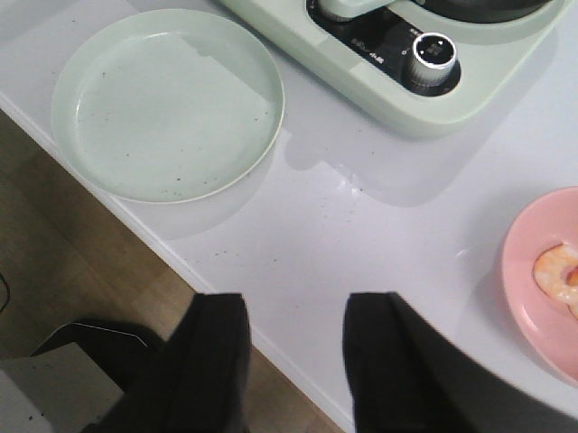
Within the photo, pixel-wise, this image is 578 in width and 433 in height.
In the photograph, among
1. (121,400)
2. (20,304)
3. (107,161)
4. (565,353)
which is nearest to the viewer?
(121,400)

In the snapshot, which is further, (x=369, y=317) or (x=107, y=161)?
(x=107, y=161)

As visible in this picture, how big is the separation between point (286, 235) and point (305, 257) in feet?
0.073

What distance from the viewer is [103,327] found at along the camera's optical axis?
0.989 metres

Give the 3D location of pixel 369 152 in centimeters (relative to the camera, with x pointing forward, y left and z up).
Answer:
(37.4, -7.0, 4.5)

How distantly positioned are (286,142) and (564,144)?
239mm

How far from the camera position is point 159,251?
337 mm

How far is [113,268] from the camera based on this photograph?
1123 millimetres

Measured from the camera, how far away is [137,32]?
1.304 ft

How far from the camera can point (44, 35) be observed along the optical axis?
0.408 meters

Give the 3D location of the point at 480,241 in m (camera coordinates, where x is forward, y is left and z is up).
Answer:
(0.350, -0.152, -0.028)

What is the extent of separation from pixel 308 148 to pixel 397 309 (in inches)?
11.16

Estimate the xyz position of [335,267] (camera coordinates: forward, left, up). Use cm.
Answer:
(33.6, -3.7, -4.6)

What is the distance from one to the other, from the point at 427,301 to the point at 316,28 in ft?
0.732

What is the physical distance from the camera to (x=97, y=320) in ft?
3.481

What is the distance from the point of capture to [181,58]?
39.7cm

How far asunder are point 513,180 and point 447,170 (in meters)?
0.054

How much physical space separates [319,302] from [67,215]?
3.403 feet

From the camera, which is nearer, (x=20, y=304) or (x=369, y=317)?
(x=369, y=317)

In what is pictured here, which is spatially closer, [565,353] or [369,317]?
[369,317]

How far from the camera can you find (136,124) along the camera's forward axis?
0.370 m

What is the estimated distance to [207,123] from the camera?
1.223 feet

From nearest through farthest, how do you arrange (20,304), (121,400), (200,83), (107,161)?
1. (121,400)
2. (107,161)
3. (200,83)
4. (20,304)
